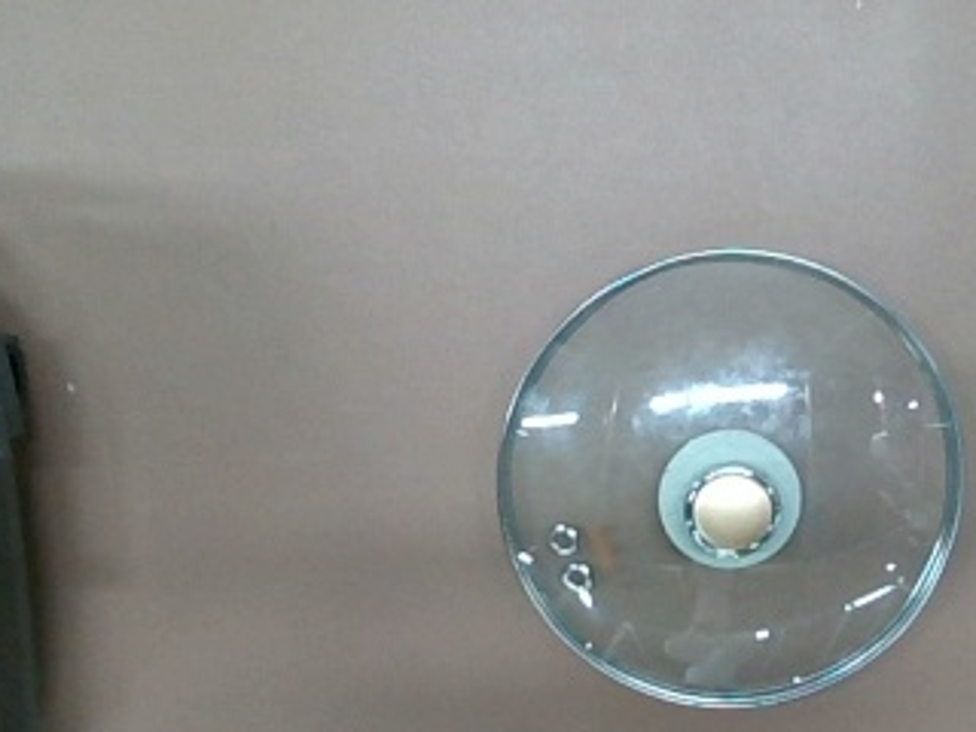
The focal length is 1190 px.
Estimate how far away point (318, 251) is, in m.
0.59
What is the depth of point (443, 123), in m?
0.57
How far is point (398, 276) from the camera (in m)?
0.59
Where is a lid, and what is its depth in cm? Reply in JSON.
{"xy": [730, 483], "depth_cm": 54.8}
